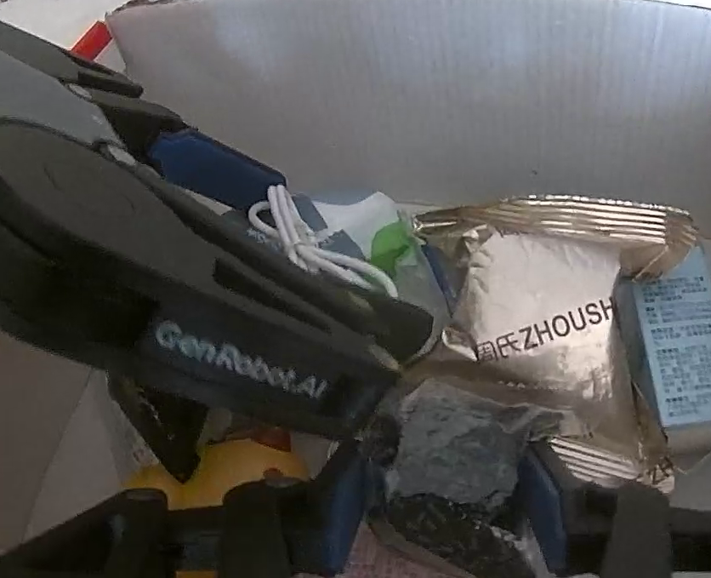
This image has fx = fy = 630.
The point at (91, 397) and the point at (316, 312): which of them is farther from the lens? the point at (91, 397)
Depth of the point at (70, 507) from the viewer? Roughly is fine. 23 cm
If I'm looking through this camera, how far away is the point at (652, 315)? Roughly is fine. 19 cm
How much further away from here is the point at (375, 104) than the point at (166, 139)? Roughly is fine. 5 cm
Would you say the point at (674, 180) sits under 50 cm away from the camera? yes
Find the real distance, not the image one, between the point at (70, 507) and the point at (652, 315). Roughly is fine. 24 cm
